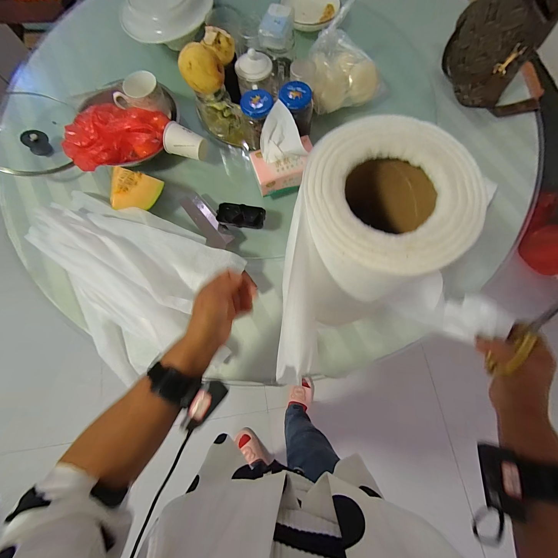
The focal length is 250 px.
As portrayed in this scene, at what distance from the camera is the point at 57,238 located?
54.1 cm

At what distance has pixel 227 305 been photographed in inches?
14.47

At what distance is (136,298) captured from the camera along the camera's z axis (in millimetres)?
528

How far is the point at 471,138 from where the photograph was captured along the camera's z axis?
2.353 ft

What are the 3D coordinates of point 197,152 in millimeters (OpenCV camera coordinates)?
(-196, -305, 608)

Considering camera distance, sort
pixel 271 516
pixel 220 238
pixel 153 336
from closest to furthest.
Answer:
pixel 271 516, pixel 153 336, pixel 220 238

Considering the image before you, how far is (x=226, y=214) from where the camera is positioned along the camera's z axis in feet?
1.983

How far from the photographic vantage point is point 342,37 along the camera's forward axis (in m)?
0.644

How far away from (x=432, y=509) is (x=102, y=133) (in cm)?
175.1

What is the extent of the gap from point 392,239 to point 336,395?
122.1cm

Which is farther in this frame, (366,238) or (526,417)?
(526,417)

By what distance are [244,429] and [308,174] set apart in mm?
1253

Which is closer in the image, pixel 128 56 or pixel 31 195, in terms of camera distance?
pixel 31 195

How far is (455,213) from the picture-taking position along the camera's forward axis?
182 mm

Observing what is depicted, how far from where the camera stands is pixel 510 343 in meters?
0.351

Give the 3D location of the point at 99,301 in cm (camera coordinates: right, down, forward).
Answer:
(-39.1, 5.0, 55.1)

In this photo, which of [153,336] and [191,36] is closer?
[153,336]

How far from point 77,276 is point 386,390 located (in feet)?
4.296

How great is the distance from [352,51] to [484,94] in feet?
1.207

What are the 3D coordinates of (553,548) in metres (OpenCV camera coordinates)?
(0.284, 0.280, 0.261)

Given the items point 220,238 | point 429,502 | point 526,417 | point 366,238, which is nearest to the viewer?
point 366,238

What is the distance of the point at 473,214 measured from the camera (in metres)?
0.181

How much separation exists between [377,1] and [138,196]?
88.1 centimetres
